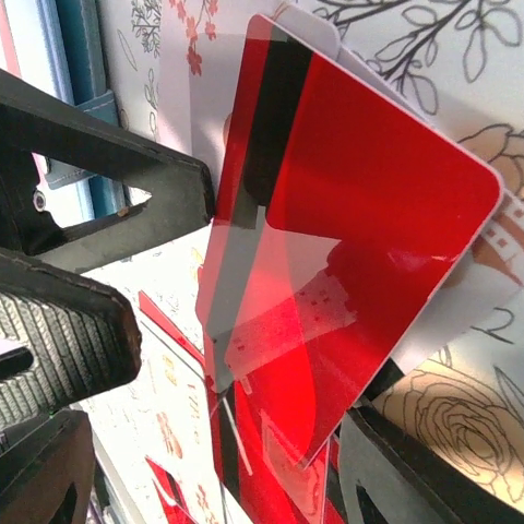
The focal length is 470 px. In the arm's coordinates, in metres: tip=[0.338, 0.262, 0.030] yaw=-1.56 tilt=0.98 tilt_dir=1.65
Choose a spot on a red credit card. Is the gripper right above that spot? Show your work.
Red credit card: at (356, 199)
Going straight down, the gripper lands at: (301, 391)
Offset right in the picture ≈ 0.009 m
Offset up in the picture ≈ 0.048 m
Picture right, in the arm's axes = (cos(yaw), sin(yaw)) = (cos(-1.56), sin(-1.56)) = (0.011, -1.000)
Picture up, in the arm's axes = (-sin(yaw), cos(yaw)) = (1.000, 0.011)
Move = offset right × picture right + offset up × picture up = 0.009 × (0.011, -1.000) + 0.048 × (1.000, 0.011) = (0.048, -0.008) m
Goal = tip + move = (0.338, 0.262) + (0.048, -0.008) = (0.386, 0.254) m
Distance to move = √(0.048² + (-0.008)²) = 0.049 m
Lined up (within 0.02 m)? 0.049 ≥ 0.02, so no
